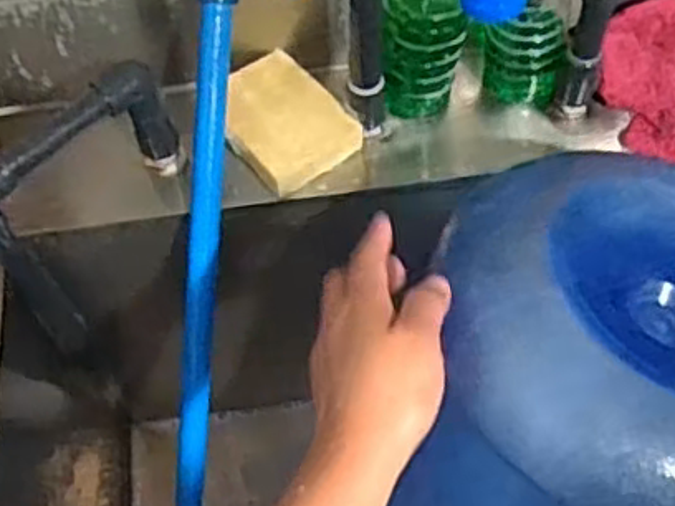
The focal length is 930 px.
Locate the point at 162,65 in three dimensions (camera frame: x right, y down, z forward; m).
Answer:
(-0.132, -0.141, 0.708)

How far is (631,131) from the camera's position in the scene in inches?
26.35

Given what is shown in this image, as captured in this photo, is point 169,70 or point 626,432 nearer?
point 626,432

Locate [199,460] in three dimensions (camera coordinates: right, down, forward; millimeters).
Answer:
(-103, 155, 681)

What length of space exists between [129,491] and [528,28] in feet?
1.889

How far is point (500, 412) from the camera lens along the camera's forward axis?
17.64 inches

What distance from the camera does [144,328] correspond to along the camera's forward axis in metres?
0.795

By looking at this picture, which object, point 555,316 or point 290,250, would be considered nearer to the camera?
point 555,316

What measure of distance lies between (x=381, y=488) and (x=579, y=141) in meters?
0.389

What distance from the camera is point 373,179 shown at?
703 mm

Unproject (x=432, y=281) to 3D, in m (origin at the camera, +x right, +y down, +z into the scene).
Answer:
(0.048, 0.015, 0.464)

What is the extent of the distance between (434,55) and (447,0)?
1.49 inches

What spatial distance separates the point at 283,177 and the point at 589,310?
10.07 inches

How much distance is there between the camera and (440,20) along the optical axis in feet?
2.066

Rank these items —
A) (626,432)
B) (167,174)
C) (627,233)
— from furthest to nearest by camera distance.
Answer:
(167,174)
(627,233)
(626,432)

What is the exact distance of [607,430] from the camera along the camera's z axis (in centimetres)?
42.3

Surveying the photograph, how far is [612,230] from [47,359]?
0.486 meters

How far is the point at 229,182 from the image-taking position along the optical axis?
66.5cm

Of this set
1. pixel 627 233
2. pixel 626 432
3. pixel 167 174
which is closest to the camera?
pixel 626 432

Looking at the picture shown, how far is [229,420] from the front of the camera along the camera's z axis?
0.949 metres

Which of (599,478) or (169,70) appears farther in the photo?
(169,70)

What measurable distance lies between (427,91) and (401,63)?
29 mm

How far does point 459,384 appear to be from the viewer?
468 mm
